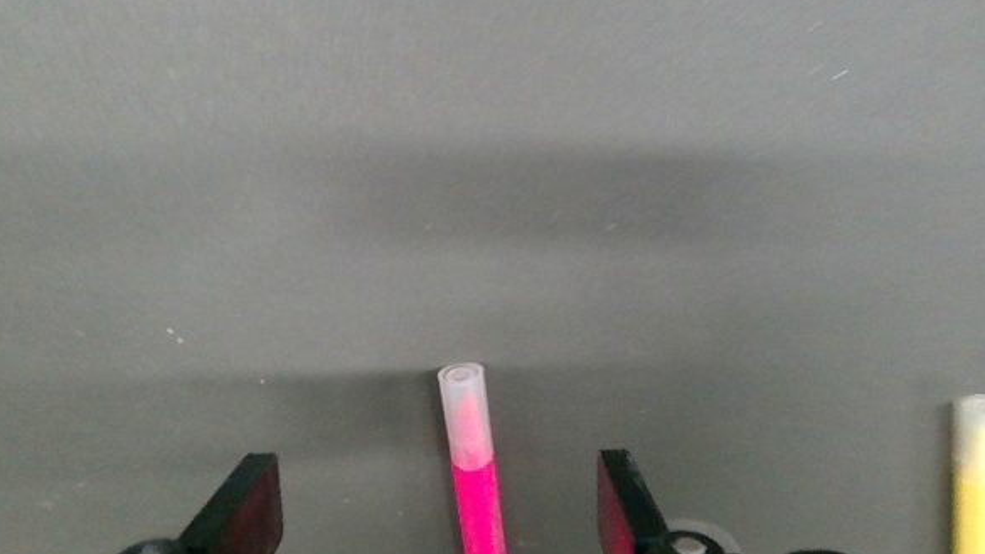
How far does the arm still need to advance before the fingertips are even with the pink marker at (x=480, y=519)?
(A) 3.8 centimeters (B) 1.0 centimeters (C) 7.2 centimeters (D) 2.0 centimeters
C
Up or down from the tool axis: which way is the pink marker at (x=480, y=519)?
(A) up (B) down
B
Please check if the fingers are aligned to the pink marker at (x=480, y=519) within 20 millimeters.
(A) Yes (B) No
B
